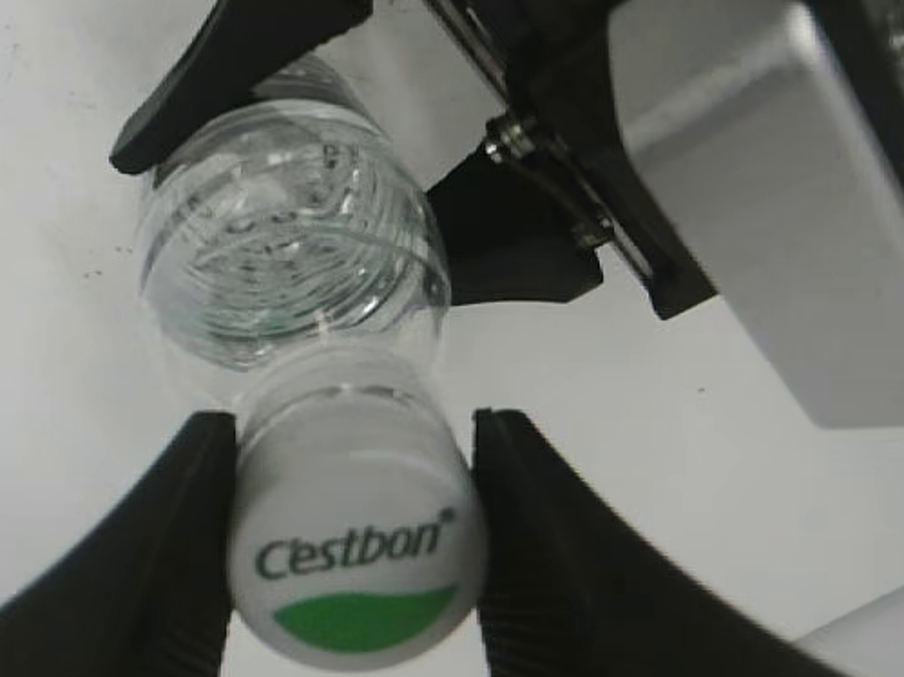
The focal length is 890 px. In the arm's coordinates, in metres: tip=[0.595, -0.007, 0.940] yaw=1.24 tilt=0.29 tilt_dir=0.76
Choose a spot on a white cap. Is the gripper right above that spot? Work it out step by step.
White cap: at (355, 553)
Spot straight below the gripper: (359, 486)
Error right in the picture ≈ -0.005 m
Error up in the picture ≈ 0.007 m (measured in the arm's xy plane; from this camera angle, the point appears below the landing spot)
Picture right, in the arm's axes = (cos(yaw), sin(yaw)) = (cos(1.24), sin(1.24)) = (0.325, 0.946)
Picture up, in the arm's axes = (-sin(yaw), cos(yaw)) = (-0.946, 0.325)
Move = error right × picture right + error up × picture up = -0.005 × (0.325, 0.946) + 0.007 × (-0.946, 0.325) = (-0.008, -0.002) m
Goal = tip + move = (0.595, -0.007) + (-0.008, -0.002) = (0.587, -0.009) m
Distance to move = √((-0.008)² + (-0.002)²) = 0.008 m
Lined up (within 0.02 m)? 0.008 < 0.02, so yes
